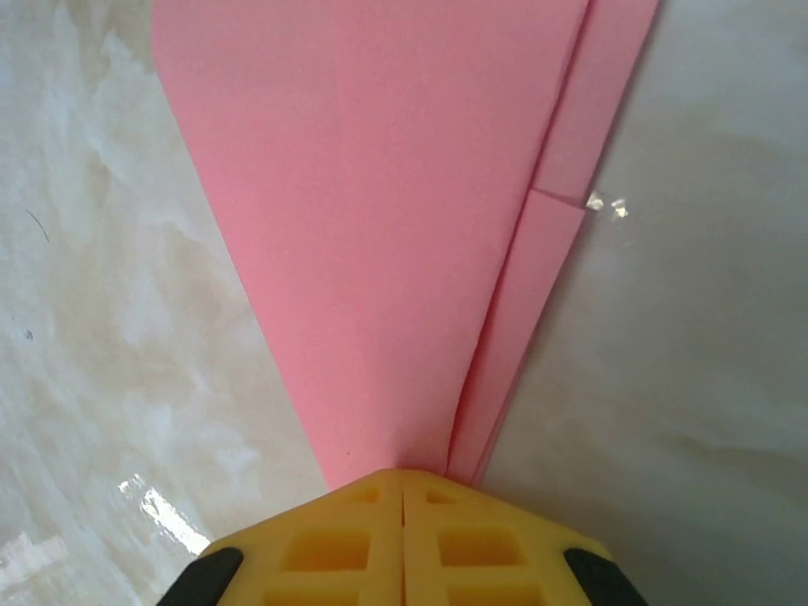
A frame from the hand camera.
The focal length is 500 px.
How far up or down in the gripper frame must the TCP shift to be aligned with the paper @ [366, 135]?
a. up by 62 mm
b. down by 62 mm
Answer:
a.
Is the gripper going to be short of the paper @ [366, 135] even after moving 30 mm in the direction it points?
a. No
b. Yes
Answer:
a.
